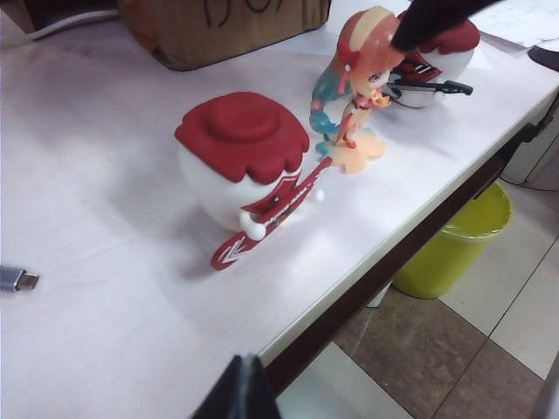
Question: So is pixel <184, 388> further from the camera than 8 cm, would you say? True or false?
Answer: true

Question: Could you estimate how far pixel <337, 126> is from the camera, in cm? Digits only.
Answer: 25.5

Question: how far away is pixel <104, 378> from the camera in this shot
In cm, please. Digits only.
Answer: 17.2

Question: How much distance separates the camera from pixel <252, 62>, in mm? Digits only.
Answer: 364

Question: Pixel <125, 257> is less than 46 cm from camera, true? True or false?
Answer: true

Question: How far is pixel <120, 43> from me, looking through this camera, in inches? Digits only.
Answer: 14.4

